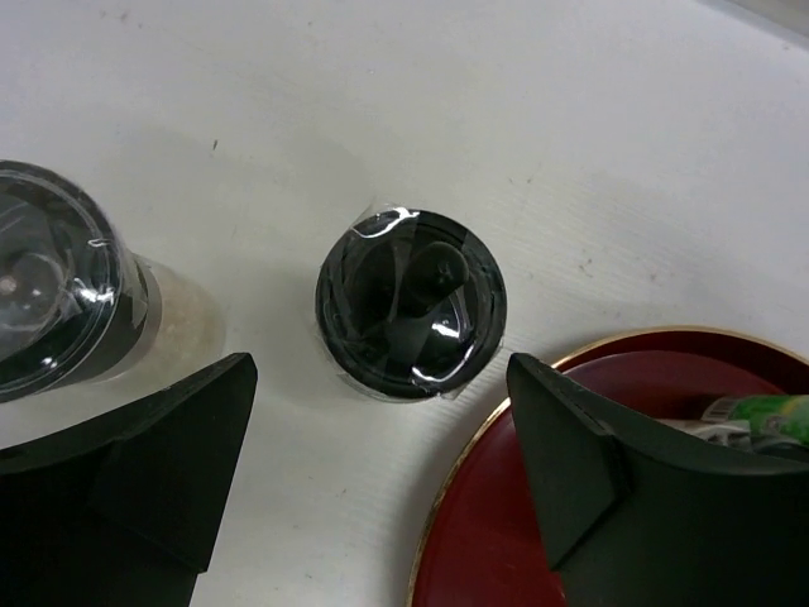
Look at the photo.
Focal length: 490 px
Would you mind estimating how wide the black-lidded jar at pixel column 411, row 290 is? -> 6.0 cm
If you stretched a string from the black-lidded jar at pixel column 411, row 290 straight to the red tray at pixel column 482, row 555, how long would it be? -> 17.9 cm
